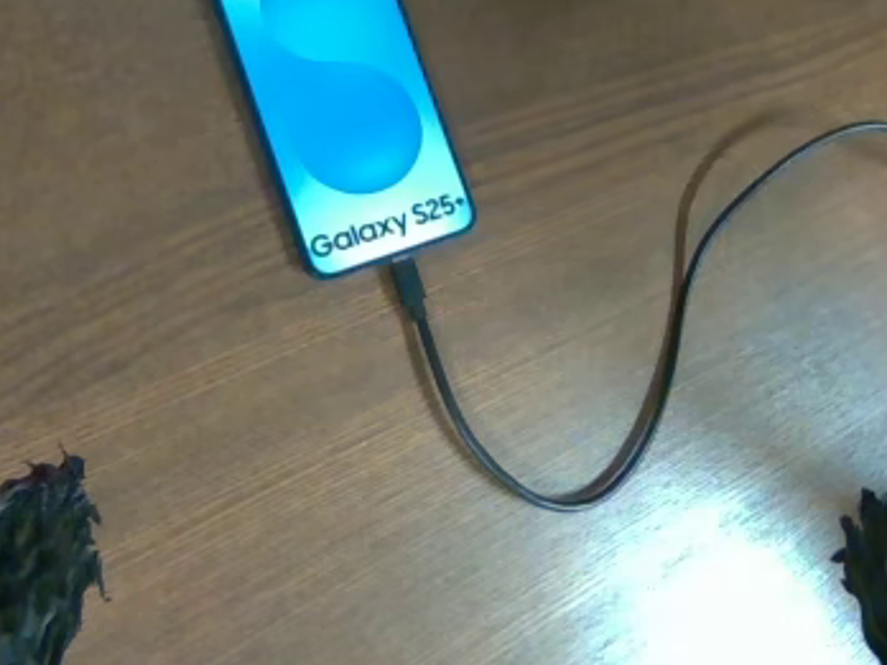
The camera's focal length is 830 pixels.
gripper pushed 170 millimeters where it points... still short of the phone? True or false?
true
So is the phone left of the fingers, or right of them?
left
